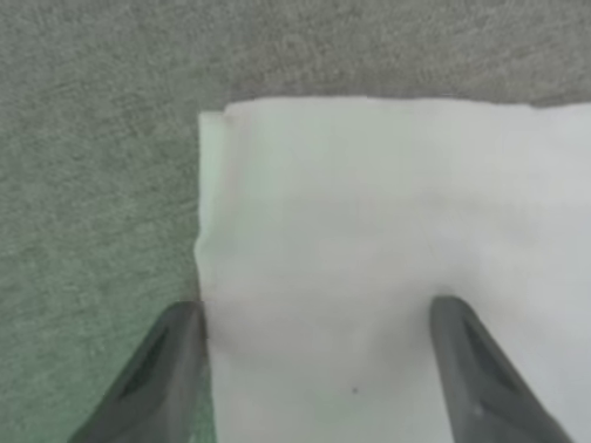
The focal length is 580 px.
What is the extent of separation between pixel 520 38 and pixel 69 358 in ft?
0.355

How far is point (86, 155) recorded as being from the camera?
11.4cm

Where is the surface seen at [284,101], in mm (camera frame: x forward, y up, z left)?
(111, 23, 2)

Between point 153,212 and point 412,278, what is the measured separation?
5.1cm

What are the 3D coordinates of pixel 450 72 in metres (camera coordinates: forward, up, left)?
(0.110, 0.029, -0.030)

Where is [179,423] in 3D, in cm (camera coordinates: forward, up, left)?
(8.6, -3.0, 1.7)

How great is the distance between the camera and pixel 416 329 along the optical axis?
10.8 cm

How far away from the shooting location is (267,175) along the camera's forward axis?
0.353 feet

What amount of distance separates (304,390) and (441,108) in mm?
60

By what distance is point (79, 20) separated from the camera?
0.114 meters

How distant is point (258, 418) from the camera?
0.361ft

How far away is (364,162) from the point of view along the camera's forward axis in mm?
106

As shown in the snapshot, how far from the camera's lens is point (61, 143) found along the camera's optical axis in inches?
4.49

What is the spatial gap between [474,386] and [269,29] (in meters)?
0.075

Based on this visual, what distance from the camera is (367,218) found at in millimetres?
106

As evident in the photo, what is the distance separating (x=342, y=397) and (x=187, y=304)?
34mm

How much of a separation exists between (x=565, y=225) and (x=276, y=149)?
0.056 meters

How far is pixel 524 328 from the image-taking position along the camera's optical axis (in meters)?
0.106
